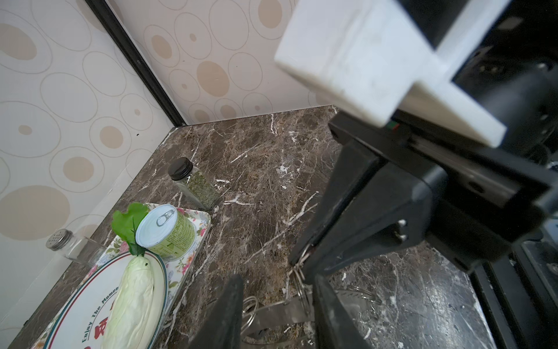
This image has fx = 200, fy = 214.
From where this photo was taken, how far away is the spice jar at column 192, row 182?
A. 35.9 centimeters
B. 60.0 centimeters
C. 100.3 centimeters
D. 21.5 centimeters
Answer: A
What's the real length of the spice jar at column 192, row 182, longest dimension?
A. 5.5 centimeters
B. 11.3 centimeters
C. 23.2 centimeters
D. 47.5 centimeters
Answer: B
